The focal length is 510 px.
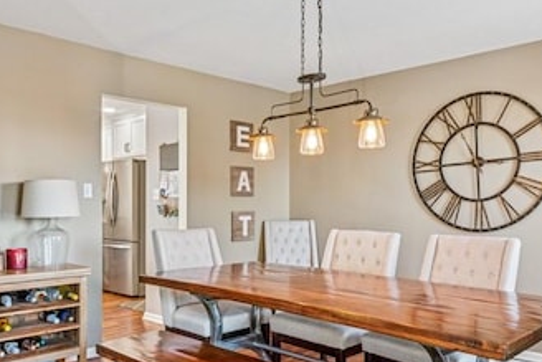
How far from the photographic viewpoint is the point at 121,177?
6280 mm

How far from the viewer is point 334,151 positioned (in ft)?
17.2

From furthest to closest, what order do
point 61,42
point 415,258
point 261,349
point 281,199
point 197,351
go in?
point 281,199, point 415,258, point 61,42, point 261,349, point 197,351

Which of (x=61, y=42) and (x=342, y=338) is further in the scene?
(x=61, y=42)

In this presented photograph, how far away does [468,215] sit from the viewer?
13.8ft

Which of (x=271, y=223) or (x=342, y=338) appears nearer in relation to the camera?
(x=342, y=338)

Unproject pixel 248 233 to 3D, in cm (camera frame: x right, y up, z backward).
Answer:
(-24, -55, -520)

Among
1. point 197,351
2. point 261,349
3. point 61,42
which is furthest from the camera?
point 61,42

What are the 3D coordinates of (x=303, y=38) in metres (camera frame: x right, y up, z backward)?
(0.23, 1.04, -3.83)

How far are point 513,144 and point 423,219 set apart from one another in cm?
94

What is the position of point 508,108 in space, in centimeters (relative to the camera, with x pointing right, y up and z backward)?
(182, 55, -405)

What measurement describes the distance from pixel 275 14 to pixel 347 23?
0.53 meters

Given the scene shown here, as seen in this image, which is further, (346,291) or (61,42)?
(61,42)

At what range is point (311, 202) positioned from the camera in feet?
17.9

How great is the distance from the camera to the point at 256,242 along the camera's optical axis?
5.29 m

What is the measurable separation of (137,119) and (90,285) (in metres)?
2.76

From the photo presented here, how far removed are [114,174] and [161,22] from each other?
3.33m

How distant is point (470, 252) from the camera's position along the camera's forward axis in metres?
3.02

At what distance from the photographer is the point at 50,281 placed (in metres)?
3.22

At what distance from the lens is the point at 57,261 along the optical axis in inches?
141

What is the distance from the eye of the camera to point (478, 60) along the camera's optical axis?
422cm

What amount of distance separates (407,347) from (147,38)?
281cm

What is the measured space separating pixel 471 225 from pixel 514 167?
56 centimetres
